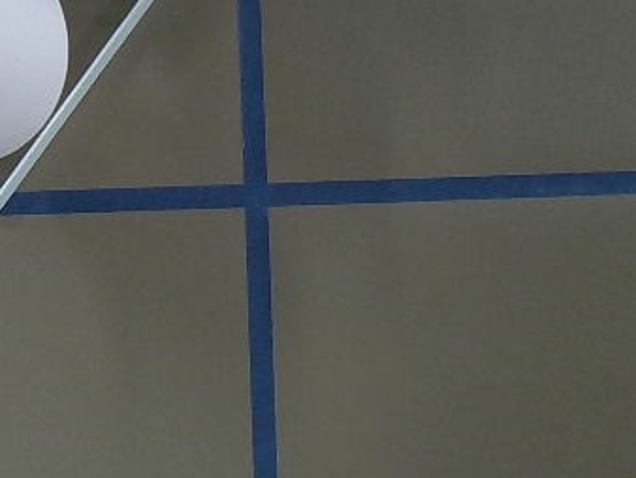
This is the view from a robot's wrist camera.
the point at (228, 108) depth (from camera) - 37.1 cm
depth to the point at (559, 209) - 38.2 cm
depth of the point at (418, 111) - 37.8 cm
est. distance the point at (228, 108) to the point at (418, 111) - 8.1 cm
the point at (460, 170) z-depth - 37.9 cm
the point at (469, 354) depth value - 37.5 cm
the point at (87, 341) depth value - 36.1 cm
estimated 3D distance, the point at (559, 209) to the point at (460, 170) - 4.5 cm
